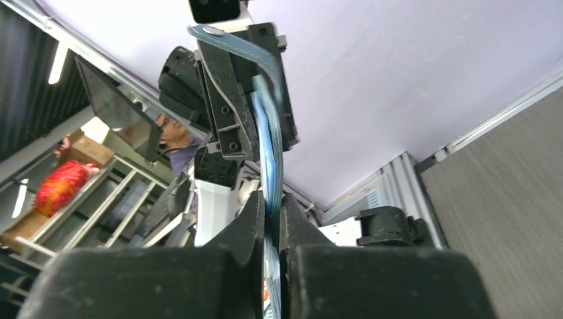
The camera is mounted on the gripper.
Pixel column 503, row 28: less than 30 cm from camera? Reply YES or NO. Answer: NO
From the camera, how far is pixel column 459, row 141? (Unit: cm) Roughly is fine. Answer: Roughly 62 cm.
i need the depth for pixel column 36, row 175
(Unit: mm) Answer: Roughly 3611 mm.
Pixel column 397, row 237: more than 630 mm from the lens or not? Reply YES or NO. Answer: NO
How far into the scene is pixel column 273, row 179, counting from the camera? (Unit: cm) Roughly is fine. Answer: Looks like 12 cm.
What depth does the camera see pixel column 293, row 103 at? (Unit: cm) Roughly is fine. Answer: The depth is 67 cm.
